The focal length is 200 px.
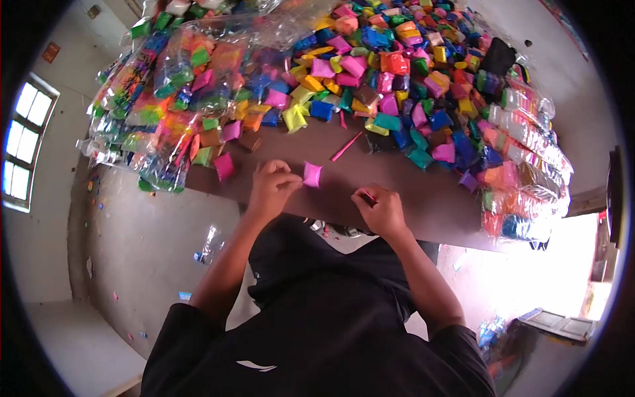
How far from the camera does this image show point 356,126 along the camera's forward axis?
48.1 cm

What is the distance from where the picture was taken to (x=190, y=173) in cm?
49.8

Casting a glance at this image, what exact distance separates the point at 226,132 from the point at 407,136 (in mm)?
469

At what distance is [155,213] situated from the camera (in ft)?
4.06

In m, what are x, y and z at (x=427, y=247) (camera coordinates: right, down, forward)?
(0.333, 0.145, 0.514)

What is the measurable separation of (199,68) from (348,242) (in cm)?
101.3

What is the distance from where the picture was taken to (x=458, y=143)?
42.2cm

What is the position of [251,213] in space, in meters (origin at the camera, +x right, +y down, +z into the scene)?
(-0.125, 0.032, 0.400)

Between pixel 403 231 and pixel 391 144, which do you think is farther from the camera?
pixel 391 144

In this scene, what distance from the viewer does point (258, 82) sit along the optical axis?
46.6 cm

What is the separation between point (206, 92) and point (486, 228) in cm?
79.7

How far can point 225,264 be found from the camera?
0.37 metres

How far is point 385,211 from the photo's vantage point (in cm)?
37.9

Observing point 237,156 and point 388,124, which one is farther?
point 237,156

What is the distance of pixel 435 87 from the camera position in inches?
15.05

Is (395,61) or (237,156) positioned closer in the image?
(395,61)

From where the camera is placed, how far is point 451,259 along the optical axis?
100.3 cm

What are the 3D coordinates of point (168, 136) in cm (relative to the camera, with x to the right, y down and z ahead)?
(-38.9, -16.2, 42.5)

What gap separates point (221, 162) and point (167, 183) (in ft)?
0.55

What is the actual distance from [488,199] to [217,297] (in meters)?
0.69

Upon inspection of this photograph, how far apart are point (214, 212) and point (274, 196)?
1.17 m
